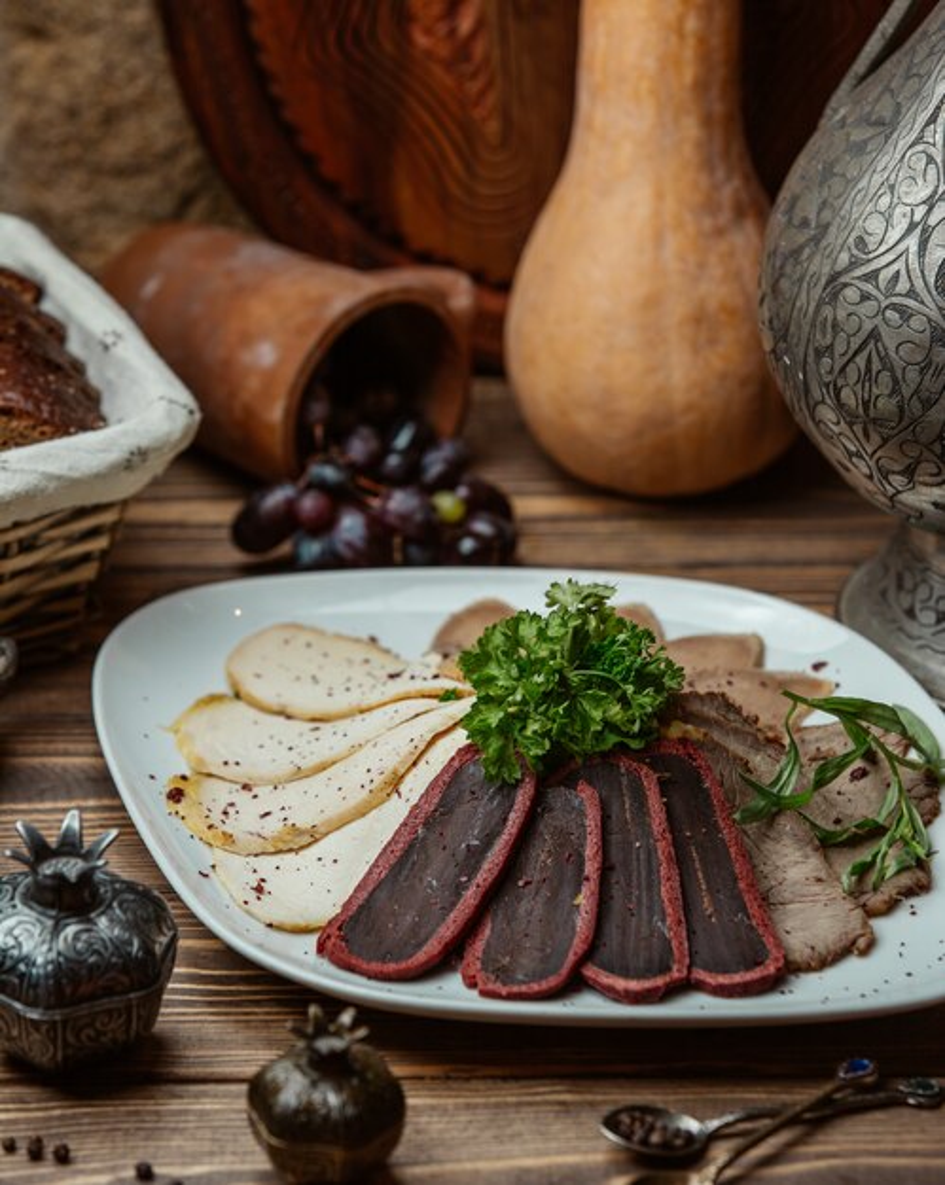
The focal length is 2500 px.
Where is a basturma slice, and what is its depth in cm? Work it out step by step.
Location: (714, 879)
Opposite edges: (675, 741), (748, 994)
Apparent size = sqrt((748 - 675)**2 + (994 - 741)**2) = 263 px
Actual size ~ 7.9 cm
Distance = focal length * actual size / apparent size = 2500 * 7.9 / 263 = 75.1 cm
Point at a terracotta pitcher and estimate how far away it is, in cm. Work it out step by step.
Location: (288, 334)
Opposite edges: (103, 281), (466, 364)
Apparent size = sqrt((466 - 103)**2 + (364 - 281)**2) = 372 px
Actual size ~ 16.3 cm
Distance = focal length * actual size / apparent size = 2500 * 16.3 / 372 = 109.5 cm
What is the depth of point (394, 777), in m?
0.801
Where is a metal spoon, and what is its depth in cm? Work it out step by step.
Location: (714, 1170)
Opposite edges: (625, 1184), (875, 1066)
Apparent size = sqrt((875 - 625)**2 + (1184 - 1066)**2) = 276 px
Actual size ~ 8.0 cm
Distance = focal length * actual size / apparent size = 2500 * 8.0 / 276 = 72.5 cm
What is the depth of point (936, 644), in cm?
91.9
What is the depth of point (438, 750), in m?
0.807
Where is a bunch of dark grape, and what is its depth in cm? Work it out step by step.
Location: (381, 502)
Opposite edges: (249, 502), (510, 506)
Apparent size = sqrt((510 - 249)**2 + (506 - 502)**2) = 261 px
Actual size ~ 10.7 cm
Distance = focal length * actual size / apparent size = 2500 * 10.7 / 261 = 102.5 cm
